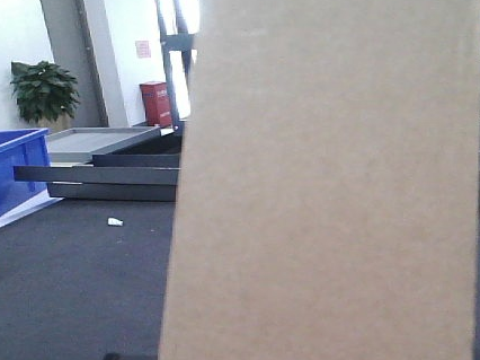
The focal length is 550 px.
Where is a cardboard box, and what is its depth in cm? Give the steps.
Position in the image: (323, 265)
Edge pixels: (171, 248), (475, 259)
Apparent size = √((475 − 171)² + (259 − 248)²) = 304 px
Real size ≈ 4.7 cm
Depth = focal length × real size / apparent size = 550 × 4.7 / 304 = 8.5 cm
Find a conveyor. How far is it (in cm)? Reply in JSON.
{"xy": [36, 321], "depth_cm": 78.7}
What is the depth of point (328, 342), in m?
0.085
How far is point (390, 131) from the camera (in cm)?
8.6
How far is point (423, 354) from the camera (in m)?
0.083
